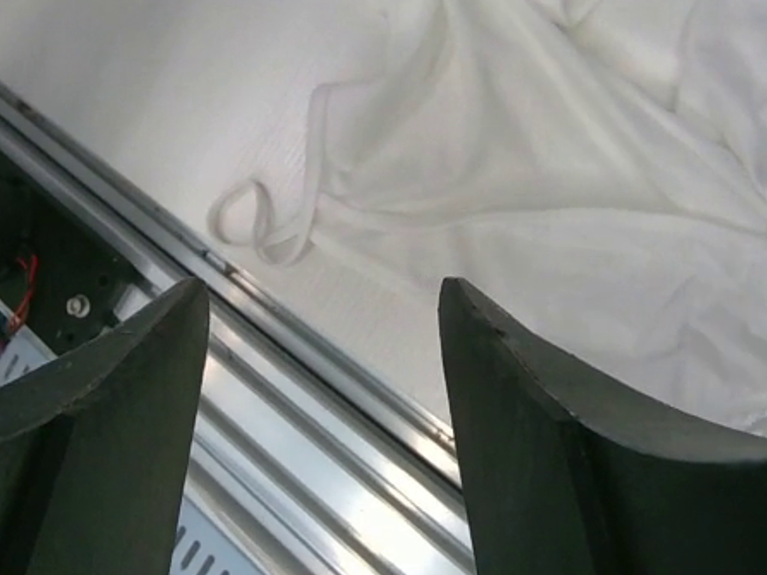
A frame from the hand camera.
Let me know the depth of the white fabric at (601, 119).
29.6 centimeters
How far does the white fabric at (601, 119) sit to either side of the jaws?
Right by 12.0 centimeters
